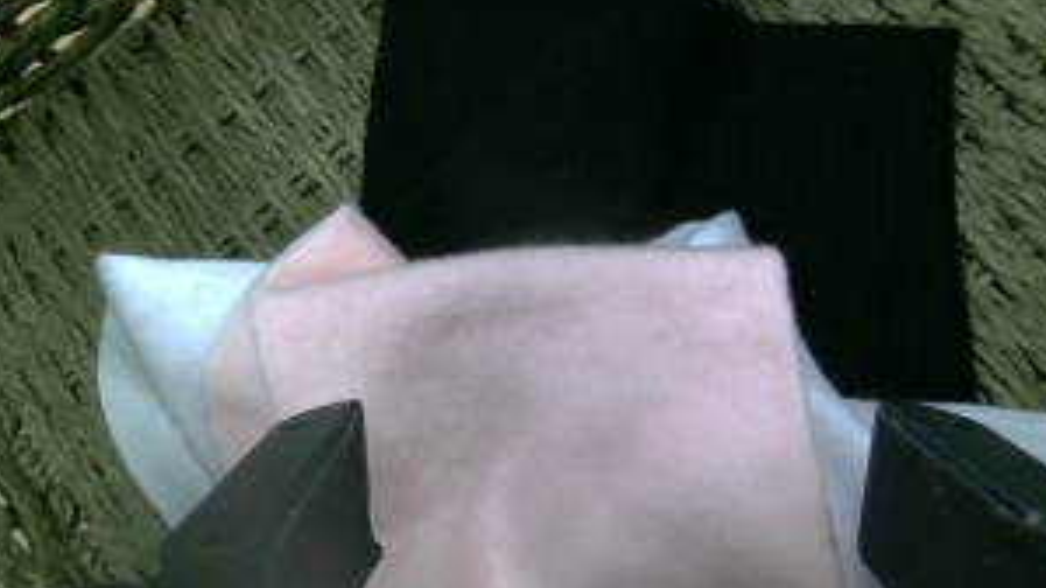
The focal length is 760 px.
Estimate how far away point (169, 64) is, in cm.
17.8
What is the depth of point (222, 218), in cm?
17.2
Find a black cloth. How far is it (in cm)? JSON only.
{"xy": [596, 113], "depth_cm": 13.8}
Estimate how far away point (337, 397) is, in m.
0.11
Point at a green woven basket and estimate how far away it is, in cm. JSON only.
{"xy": [50, 120], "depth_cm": 18.0}
